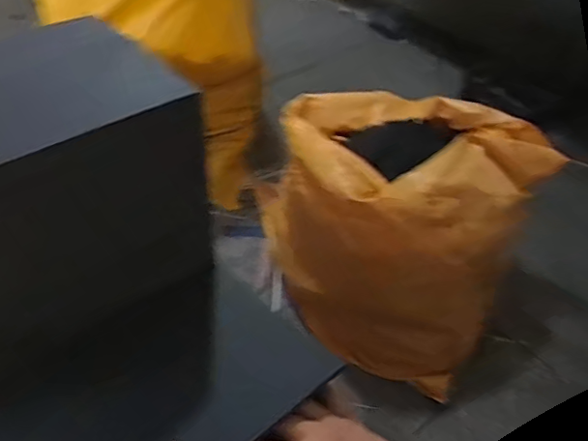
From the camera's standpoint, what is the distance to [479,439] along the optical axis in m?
1.531

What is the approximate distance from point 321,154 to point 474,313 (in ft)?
2.090

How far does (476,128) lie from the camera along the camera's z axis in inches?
68.43

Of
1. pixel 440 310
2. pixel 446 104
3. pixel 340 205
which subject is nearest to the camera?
pixel 340 205

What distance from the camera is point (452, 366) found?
1.634 metres

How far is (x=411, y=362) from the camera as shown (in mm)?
1621

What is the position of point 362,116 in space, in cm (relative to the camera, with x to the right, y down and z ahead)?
(23.1, -35.2, 185.5)

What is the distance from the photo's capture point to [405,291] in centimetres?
152.2

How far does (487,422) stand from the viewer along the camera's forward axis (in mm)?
1544

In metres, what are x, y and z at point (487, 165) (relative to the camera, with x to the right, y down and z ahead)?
(0.535, -0.151, 1.513)

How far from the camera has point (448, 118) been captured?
69.73 inches

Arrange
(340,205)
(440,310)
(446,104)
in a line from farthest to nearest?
(446,104) → (440,310) → (340,205)

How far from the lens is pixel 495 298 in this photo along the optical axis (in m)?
1.579

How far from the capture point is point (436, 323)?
5.157 feet

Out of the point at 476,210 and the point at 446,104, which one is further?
the point at 446,104

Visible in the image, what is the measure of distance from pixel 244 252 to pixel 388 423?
0.818 metres

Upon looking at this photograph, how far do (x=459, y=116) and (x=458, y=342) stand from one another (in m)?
0.698

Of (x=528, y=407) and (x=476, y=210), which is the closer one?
(x=476, y=210)

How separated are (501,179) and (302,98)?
2.207 ft

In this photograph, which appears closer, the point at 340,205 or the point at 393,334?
the point at 340,205

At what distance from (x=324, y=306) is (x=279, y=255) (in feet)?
1.609

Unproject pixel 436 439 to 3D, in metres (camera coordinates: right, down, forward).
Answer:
(0.392, 0.602, 1.507)

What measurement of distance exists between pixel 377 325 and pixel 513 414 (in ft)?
1.607
